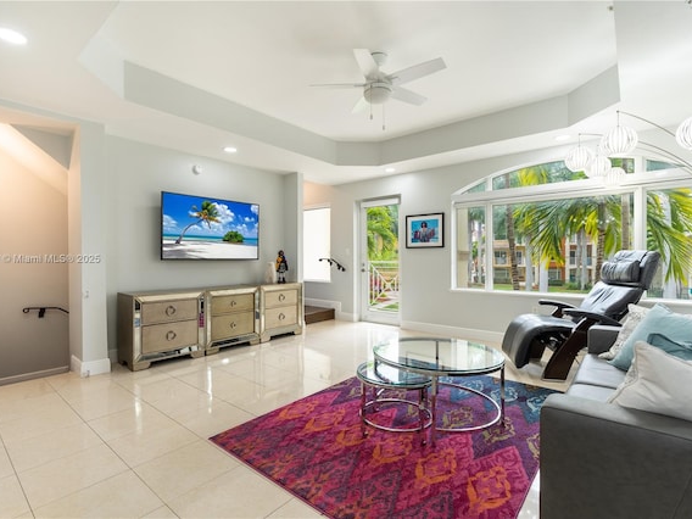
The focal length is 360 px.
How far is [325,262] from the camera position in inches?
268

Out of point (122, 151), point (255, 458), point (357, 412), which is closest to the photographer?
point (255, 458)

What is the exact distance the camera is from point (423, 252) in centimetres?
549

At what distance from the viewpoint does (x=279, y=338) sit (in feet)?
16.4

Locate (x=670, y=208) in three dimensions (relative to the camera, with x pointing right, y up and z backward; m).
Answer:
(3.42, 0.53, -3.93)

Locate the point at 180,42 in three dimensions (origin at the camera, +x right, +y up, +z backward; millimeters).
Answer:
(-1268, 1667, -2725)

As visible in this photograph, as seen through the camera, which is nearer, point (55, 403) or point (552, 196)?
point (55, 403)

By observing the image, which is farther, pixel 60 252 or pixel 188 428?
pixel 60 252

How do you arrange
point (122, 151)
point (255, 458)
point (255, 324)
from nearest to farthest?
point (255, 458) → point (122, 151) → point (255, 324)

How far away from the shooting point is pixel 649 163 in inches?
156

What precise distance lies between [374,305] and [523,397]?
364cm

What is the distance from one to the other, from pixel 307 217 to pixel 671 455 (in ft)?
21.1

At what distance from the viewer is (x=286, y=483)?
180 centimetres

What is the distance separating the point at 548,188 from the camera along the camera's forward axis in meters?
4.51

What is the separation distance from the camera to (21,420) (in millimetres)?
2436

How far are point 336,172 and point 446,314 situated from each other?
2687mm

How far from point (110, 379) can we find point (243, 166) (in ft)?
10.4

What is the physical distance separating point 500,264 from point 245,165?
12.5ft

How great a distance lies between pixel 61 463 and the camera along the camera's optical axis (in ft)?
6.36

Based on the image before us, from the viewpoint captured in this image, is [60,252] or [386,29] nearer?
[386,29]

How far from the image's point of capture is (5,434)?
2.25 metres

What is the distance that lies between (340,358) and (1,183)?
4059mm

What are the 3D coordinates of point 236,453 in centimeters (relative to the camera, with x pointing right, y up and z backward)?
(-63, -111, -205)
